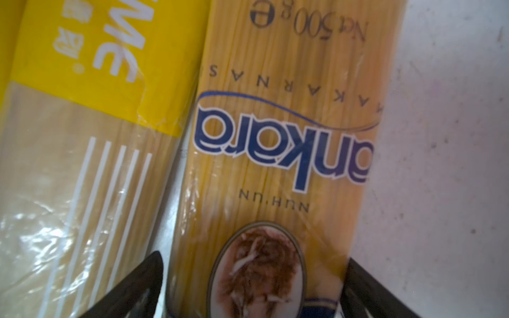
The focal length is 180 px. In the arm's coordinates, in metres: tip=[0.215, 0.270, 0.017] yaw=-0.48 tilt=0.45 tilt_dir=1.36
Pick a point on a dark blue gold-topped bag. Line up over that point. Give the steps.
Dark blue gold-topped bag: at (275, 138)
Going straight down, the gripper lands at: (242, 260)
Gap right in the image ≈ 0.016 m
Gap up in the image ≈ 0.059 m
Image right, in the arm's axes = (cos(yaw), sin(yaw)) = (cos(-0.48), sin(-0.48)) = (0.887, -0.462)
Image up, in the arm's axes = (-sin(yaw), cos(yaw)) = (0.462, 0.887)
Move = gap right × image right + gap up × image up = 0.016 × (0.887, -0.462) + 0.059 × (0.462, 0.887) = (0.041, 0.045) m
New position = tip + move = (0.215, 0.270) + (0.041, 0.045) = (0.256, 0.315) m
Distance to move = √(0.041² + 0.045²) = 0.061 m
Lined up to begin with (within 0.02 m)? 0.061 ≥ 0.02, so no
